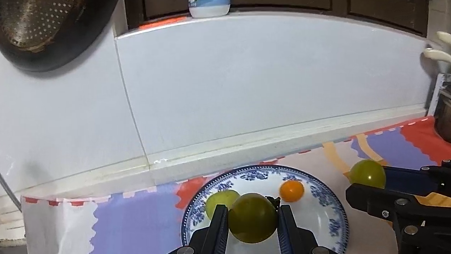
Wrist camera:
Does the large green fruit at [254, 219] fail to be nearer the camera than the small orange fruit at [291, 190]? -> no
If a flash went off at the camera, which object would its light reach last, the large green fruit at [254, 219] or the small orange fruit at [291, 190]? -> the small orange fruit
